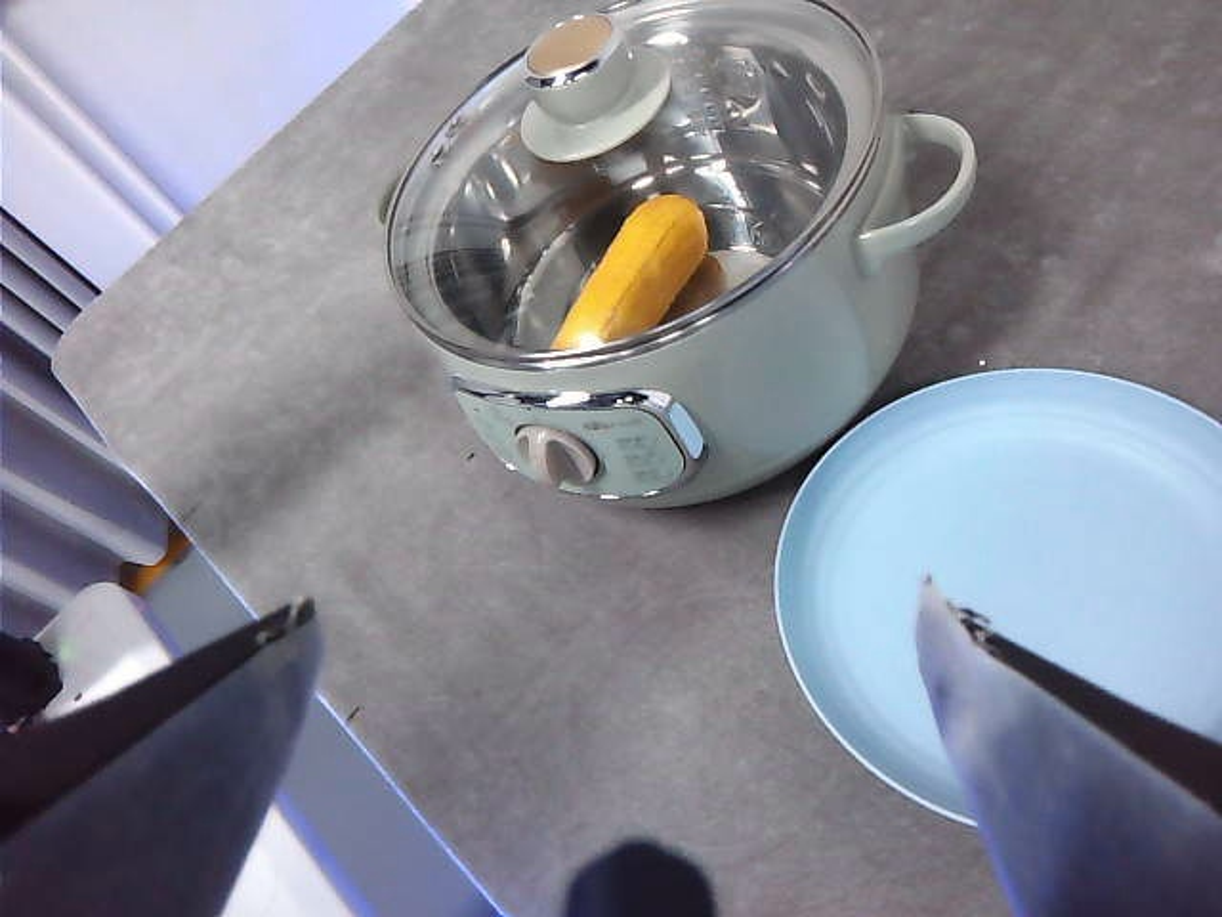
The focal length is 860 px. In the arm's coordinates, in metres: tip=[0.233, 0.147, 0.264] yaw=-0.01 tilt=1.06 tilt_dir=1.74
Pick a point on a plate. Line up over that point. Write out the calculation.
Plate: at (1054, 495)
Going straight down, the gripper lands: below the picture
Error right in the picture ≈ 0.123 m
Error up in the picture ≈ 0.153 m
Picture right, in the arm's axes = (cos(yaw), sin(yaw)) = (cos(-0.01), sin(-0.01)) = (1.000, -0.010)
Picture up, in the arm's axes = (-sin(yaw), cos(yaw)) = (0.010, 1.000)
Move = error right × picture right + error up × picture up = 0.123 × (1.000, -0.010) + 0.153 × (0.010, 1.000) = (0.125, 0.152) m
Target = tip + move = (0.233, 0.147) + (0.125, 0.152) = (0.358, 0.299) m
Distance to move = √(0.125² + 0.152²) = 0.197 m
Lined up before moving (within 0.02 m)? 0.197 ≥ 0.02, so no
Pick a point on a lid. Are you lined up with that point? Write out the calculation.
Lid: at (736, 106)
Going straight down, the gripper lands: below the picture
Error right in the picture ≈ 0.019 m
Error up in the picture ≈ 0.348 m
Picture right, in the arm's axes = (cos(yaw), sin(yaw)) = (cos(-0.01), sin(-0.01)) = (1.000, -0.010)
Picture up, in the arm's axes = (-sin(yaw), cos(yaw)) = (0.010, 1.000)
Move = error right × picture right + error up × picture up = 0.019 × (1.000, -0.010) + 0.348 × (0.010, 1.000) = (0.022, 0.348) m
Target = tip + move = (0.233, 0.147) + (0.022, 0.348) = (0.255, 0.495) m
Distance to move = √(0.022² + 0.348²) = 0.349 m
Lined up (within 0.02 m)? 0.349 ≥ 0.02, so no
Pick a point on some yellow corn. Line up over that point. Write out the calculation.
Yellow corn: at (655, 253)
Going straight down, the gripper lands: below the picture
Error right in the picture ≈ -0.032 m
Error up in the picture ≈ 0.282 m
Picture right, in the arm's axes = (cos(yaw), sin(yaw)) = (cos(-0.01), sin(-0.01)) = (1.000, -0.010)
Picture up, in the arm's axes = (-sin(yaw), cos(yaw)) = (0.010, 1.000)
Move = error right × picture right + error up × picture up = -0.032 × (1.000, -0.010) + 0.282 × (0.010, 1.000) = (-0.029, 0.282) m
Target = tip + move = (0.233, 0.147) + (-0.029, 0.282) = (0.204, 0.429) m
Distance to move = √((-0.029)² + 0.282²) = 0.283 m
Lined up before moving (within 0.02 m)? 0.283 ≥ 0.02, so no
